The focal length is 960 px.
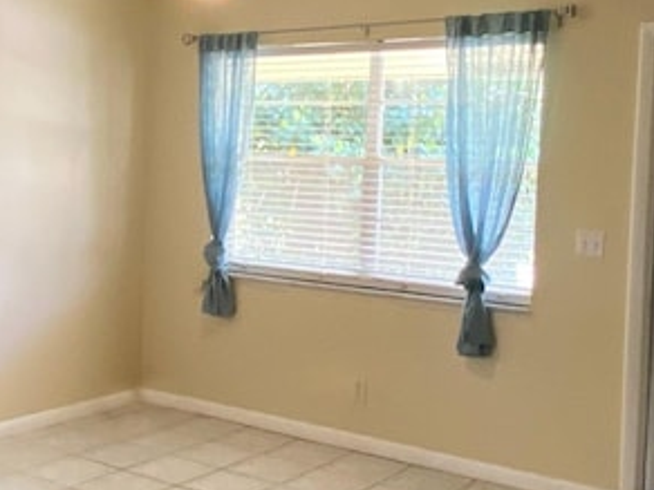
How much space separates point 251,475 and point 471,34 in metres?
2.33

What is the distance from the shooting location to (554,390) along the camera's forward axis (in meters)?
4.53

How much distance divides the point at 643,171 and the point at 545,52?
2.30 ft

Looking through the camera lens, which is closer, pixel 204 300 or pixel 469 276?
pixel 469 276

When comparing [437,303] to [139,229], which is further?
[139,229]

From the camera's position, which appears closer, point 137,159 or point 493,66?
point 493,66

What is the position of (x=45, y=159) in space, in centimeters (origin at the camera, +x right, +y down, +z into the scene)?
(-153, -46, 512)

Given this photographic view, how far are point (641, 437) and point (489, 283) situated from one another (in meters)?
0.95

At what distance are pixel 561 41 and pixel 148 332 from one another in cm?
296

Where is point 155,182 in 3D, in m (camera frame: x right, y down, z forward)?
(-1.03, -0.38, 5.72)

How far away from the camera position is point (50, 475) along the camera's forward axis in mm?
4444

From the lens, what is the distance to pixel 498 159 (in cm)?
452

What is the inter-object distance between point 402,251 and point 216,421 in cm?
149

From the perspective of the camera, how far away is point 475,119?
4565 mm

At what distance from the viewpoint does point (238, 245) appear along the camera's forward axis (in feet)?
18.0

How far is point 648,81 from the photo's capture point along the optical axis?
418cm

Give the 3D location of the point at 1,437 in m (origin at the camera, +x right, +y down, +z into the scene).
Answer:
(-1.70, 1.00, 4.95)

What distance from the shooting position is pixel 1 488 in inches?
167

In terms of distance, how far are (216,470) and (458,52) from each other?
2.31 meters

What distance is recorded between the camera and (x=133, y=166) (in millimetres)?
5675

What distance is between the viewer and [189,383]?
567 centimetres
